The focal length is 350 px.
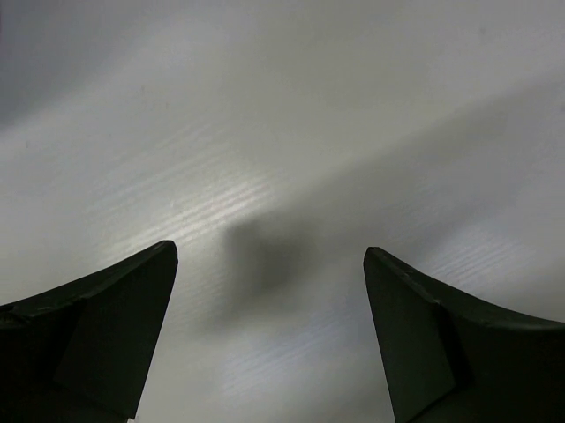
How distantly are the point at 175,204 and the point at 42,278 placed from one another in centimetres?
9.4

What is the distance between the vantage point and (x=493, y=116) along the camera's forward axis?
19.4 cm

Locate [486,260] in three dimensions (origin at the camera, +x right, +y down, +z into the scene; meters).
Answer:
(0.117, 0.026, 0.197)

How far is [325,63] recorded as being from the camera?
0.198m

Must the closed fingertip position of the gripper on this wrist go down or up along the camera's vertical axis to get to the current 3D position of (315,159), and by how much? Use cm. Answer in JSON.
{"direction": "up", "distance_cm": 4.9}

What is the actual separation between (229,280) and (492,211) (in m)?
0.156

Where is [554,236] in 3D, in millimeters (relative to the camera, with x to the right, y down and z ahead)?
(155, 12, 195)

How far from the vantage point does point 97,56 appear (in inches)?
8.01

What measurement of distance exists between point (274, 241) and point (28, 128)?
0.163m

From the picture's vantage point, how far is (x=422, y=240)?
0.198m

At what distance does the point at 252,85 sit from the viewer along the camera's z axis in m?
0.200

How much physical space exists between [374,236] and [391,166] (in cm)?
4.1

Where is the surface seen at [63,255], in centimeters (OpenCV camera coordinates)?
(-13.3, 2.4, 20.8)

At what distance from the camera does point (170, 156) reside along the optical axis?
20.3 centimetres

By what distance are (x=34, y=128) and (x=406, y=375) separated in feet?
0.772

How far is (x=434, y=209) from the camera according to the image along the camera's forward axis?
0.197 meters

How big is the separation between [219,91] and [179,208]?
0.072 metres

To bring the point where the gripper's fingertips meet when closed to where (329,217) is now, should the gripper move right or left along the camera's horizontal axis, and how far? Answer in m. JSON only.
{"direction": "right", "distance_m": 0.033}

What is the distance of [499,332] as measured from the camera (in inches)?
2.27

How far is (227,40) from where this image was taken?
20.0 cm

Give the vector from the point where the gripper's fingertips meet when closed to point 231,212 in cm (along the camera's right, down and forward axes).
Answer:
(-2.4, -1.8, 5.3)

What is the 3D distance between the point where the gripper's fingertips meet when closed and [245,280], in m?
0.060
